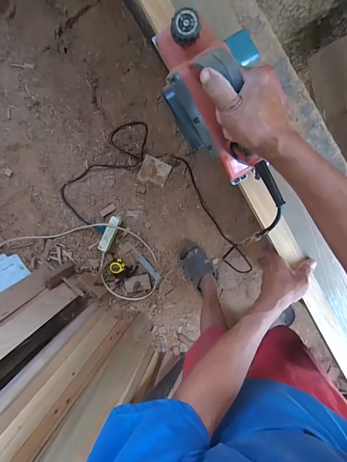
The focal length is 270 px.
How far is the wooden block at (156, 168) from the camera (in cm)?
115.0
